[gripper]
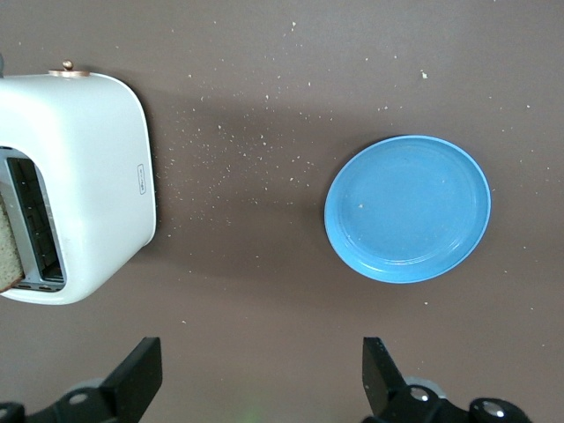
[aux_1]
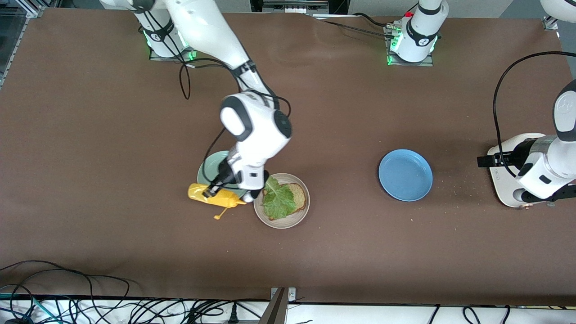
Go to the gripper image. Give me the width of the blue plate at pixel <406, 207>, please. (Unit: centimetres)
It's about 19.8 centimetres across.
